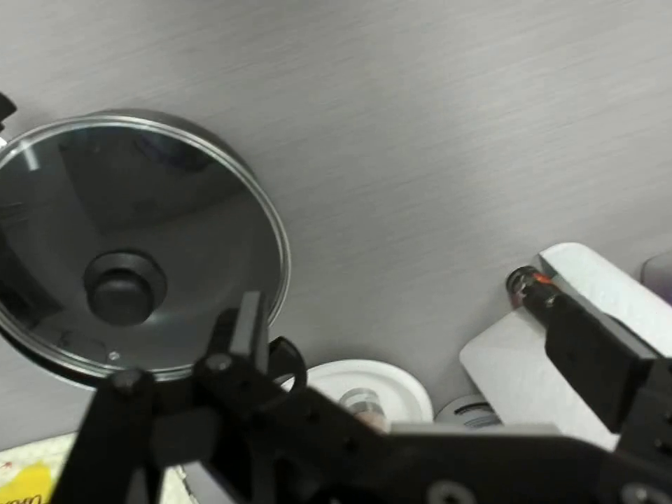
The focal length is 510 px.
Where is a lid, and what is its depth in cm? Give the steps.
Location: (338, 376)
Endpoints: (315, 366), (432, 408)
Size in the image = sqrt((432 - 315)^2 + (408 - 366)^2) = 124 px
True size ≈ 15.3 cm
Depth = focal length * true size / size in the image = 510 * 15.3 / 124 = 62.9 cm
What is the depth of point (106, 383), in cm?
10.8
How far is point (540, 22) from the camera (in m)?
0.460
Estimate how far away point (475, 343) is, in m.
0.593
